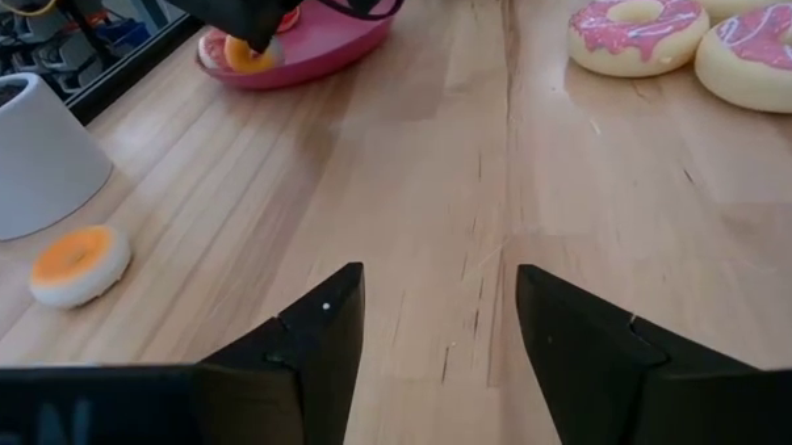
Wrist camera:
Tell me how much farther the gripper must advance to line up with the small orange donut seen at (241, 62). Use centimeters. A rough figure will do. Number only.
26

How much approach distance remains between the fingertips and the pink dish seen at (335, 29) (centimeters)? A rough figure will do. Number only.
36

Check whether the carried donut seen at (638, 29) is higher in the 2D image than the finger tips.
Yes.

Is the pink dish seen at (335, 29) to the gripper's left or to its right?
left

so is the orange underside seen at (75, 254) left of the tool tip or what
Yes.

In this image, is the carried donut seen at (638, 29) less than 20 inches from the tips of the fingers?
Yes.

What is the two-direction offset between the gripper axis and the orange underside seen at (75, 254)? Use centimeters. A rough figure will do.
left by 19; down by 4

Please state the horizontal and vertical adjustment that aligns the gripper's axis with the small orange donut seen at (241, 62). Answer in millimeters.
left by 141; up by 53

